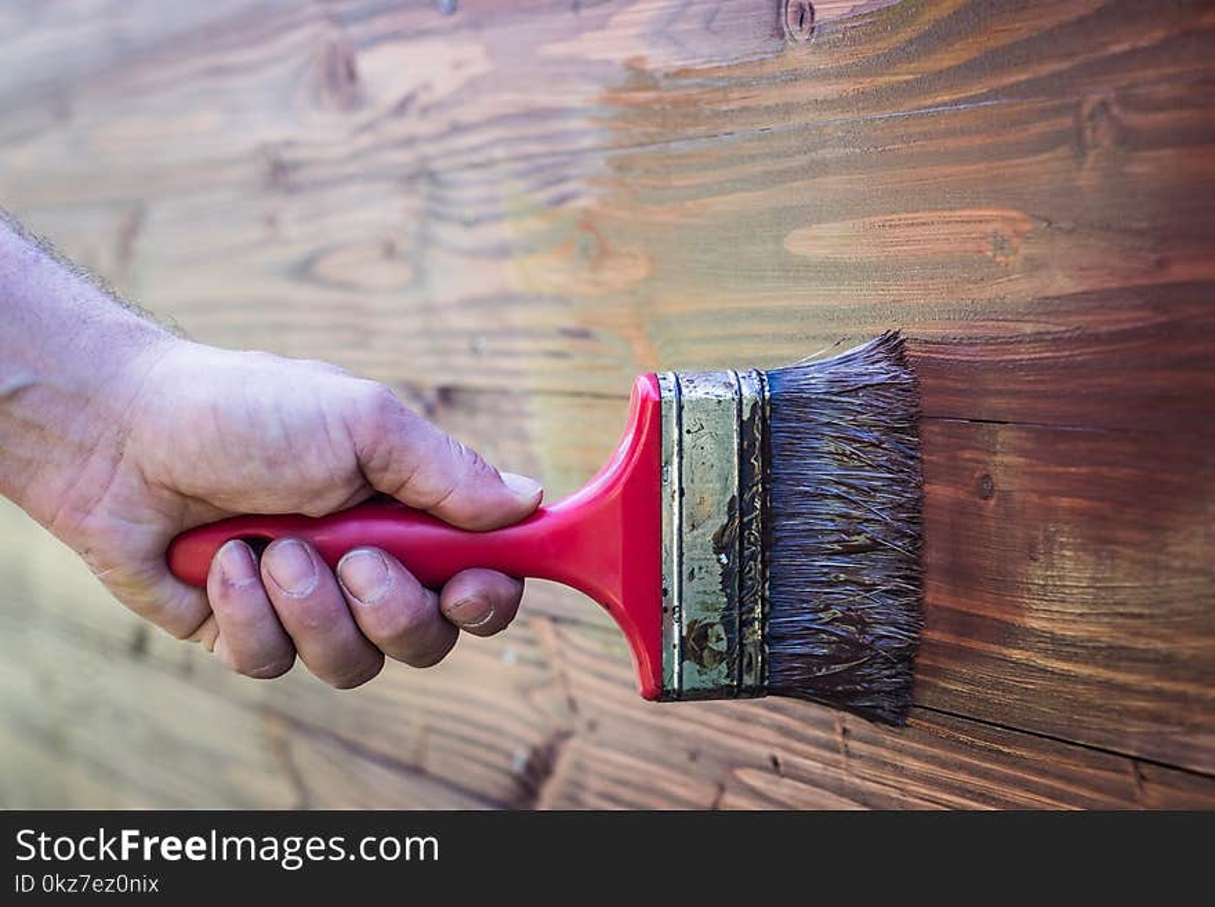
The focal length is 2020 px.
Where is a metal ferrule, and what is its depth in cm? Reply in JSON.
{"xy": [714, 533], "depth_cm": 57.6}
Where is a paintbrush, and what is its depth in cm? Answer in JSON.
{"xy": [710, 532], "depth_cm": 57.6}
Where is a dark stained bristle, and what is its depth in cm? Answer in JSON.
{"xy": [847, 532], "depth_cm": 58.3}
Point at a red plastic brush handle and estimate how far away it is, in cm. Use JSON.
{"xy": [536, 545], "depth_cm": 59.4}
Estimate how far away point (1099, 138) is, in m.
0.531
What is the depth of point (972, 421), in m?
0.569
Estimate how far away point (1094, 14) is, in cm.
52.9
